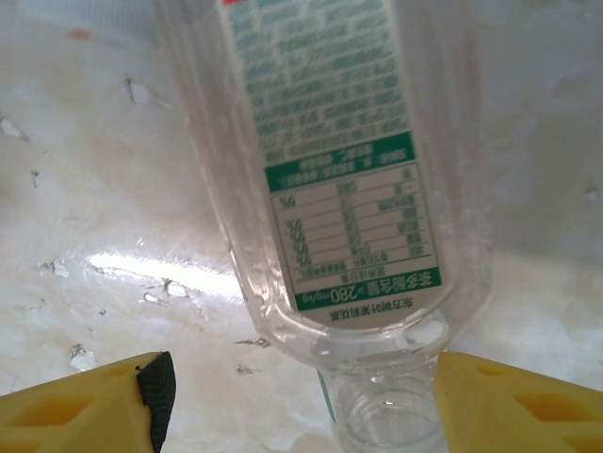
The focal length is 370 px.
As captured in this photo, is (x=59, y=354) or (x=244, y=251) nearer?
(x=244, y=251)

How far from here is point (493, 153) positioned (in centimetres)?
12.0

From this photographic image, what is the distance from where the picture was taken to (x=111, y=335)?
0.153m

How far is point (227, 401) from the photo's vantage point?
6.22 inches

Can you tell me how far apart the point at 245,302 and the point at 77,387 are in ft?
0.243

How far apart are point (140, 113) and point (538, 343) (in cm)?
16.6

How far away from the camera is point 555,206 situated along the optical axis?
12.3cm

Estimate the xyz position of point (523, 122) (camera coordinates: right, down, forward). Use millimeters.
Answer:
(70, -34, 116)

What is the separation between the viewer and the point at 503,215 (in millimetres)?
125

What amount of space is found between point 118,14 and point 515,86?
12.7 centimetres

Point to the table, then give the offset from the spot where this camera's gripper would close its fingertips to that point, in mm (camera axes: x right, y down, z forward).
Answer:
(95,189), offset (-76, -50, 41)

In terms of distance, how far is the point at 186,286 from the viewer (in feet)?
0.471

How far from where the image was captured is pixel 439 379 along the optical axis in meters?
0.091

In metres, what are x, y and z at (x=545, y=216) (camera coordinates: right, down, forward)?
(0.083, -0.005, 0.124)

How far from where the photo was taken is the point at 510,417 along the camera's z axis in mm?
62

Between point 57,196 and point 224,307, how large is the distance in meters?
0.075

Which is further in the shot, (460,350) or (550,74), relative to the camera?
(460,350)

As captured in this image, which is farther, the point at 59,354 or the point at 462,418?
the point at 59,354
